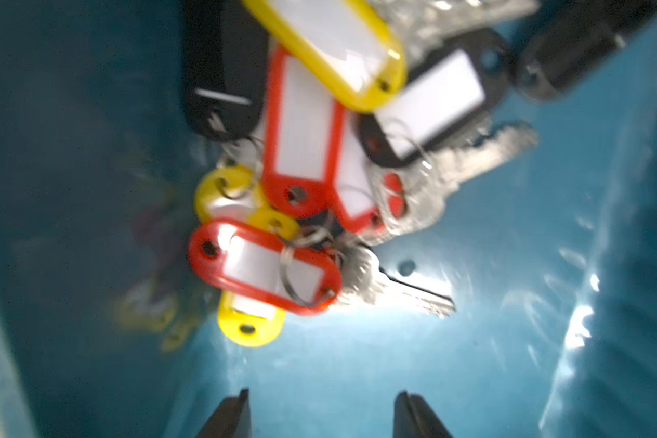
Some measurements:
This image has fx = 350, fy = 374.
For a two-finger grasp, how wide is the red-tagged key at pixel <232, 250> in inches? 0.8
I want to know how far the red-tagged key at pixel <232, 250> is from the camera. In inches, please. 4.1
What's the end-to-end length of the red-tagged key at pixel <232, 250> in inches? 1.9
